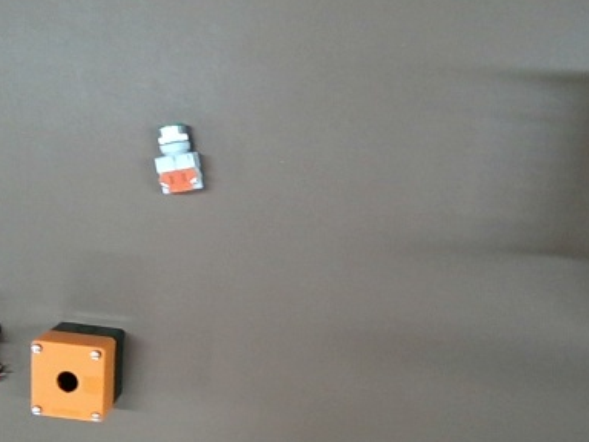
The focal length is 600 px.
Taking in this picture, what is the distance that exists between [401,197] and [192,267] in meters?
0.22

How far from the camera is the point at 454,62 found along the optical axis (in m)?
0.57

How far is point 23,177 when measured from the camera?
0.59 metres

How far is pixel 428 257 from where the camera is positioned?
595 millimetres

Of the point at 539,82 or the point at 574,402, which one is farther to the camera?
the point at 574,402

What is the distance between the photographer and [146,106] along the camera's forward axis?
0.58m

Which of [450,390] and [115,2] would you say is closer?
[115,2]

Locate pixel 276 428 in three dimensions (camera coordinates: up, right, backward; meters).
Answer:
(-0.224, -0.019, -0.621)

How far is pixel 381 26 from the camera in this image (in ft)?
1.87

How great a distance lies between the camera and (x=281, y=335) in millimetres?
608

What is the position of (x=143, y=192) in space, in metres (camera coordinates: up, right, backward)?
(0.027, -0.150, -0.593)

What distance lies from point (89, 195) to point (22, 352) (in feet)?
0.61

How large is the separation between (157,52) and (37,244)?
0.743 feet

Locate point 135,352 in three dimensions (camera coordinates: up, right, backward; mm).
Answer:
(-139, -168, -614)

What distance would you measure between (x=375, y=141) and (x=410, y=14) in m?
0.12

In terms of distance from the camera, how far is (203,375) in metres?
0.61

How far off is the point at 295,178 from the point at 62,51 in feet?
0.83

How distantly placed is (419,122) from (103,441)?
0.47 m

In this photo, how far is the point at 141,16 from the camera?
22.57 inches

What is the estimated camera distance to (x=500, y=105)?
0.58 metres

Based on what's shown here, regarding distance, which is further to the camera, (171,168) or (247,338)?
(247,338)
